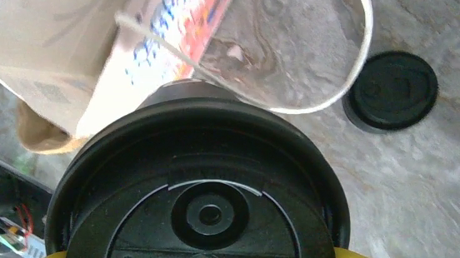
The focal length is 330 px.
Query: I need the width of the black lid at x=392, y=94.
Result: 78 mm
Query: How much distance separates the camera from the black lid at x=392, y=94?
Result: 339 mm
